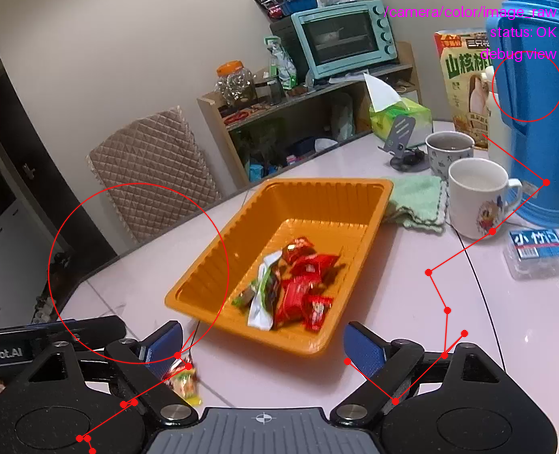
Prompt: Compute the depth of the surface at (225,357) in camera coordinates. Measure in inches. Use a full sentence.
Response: The distance from the camera to the surface at (225,357) comes out to 13.0 in.

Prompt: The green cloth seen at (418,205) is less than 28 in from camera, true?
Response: yes

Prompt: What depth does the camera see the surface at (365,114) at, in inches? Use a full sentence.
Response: Measured from the camera, the surface at (365,114) is 46.1 in away.

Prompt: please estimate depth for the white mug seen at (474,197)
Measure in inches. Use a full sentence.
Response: The white mug seen at (474,197) has a depth from the camera of 11.8 in.

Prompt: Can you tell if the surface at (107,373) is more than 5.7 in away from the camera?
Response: no

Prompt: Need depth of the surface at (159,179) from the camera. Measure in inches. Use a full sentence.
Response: The surface at (159,179) has a depth from the camera of 44.5 in.

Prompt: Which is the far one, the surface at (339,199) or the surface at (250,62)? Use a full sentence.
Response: Seen from the camera, of the surface at (339,199) and the surface at (250,62) the further one is the surface at (250,62).

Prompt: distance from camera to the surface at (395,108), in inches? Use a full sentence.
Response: The estimated depth of the surface at (395,108) from the camera is 21.9 in.

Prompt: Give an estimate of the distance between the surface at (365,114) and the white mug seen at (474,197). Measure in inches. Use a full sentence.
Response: The real-world distance between the surface at (365,114) and the white mug seen at (474,197) is approximately 38.8 in.

